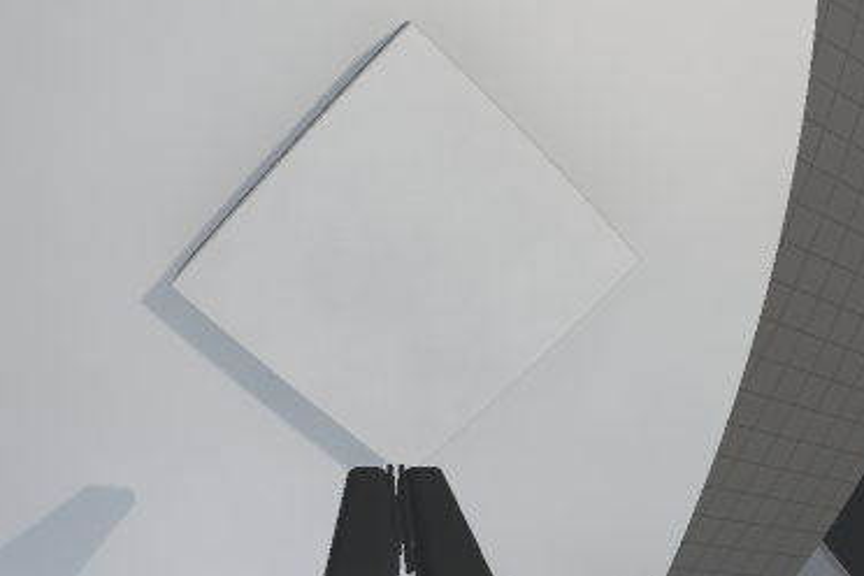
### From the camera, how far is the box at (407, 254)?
It's 8.4 in away.

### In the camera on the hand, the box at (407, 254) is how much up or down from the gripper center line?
Estimate: 0.3 in up.

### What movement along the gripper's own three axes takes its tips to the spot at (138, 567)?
Roughly 4.0 in left, 6.0 in down and 5.6 in forward.

